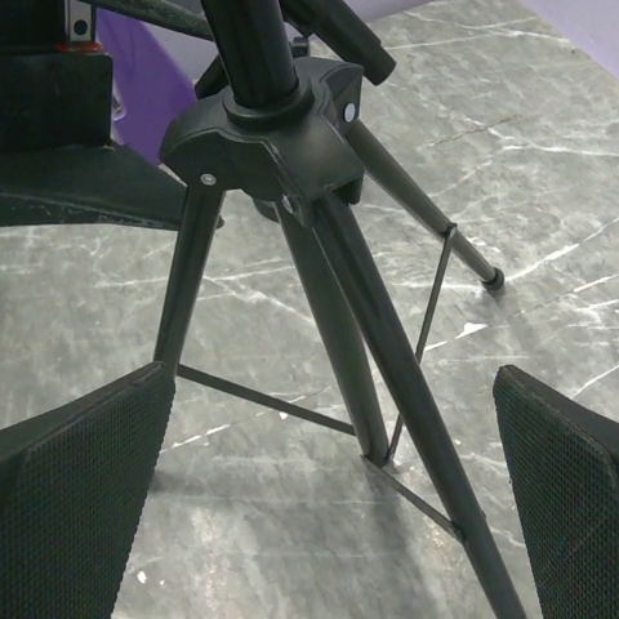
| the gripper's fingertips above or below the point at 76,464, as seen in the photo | above |
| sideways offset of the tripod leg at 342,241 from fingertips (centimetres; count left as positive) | -0.3 |
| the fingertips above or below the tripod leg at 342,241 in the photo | below |
